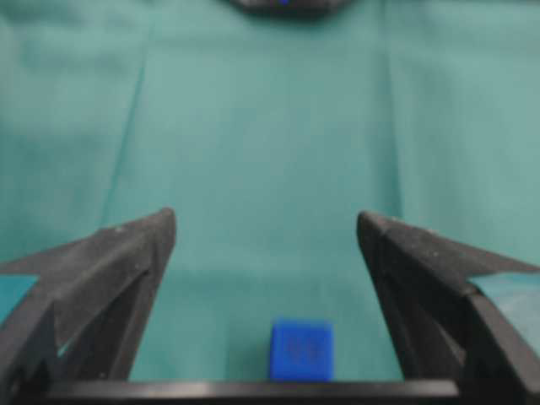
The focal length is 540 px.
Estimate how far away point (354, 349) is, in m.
0.380
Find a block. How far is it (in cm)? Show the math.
Location: (301, 349)
Edges: (270, 350), (332, 350)
Span in the image = 332 − 270 = 62 px
Actual span ≈ 3.9 cm
Depth = focal length × actual span / span in the image = 540 × 3.9 / 62 = 34.0 cm
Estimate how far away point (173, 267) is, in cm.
41.2
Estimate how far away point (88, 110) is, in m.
0.495
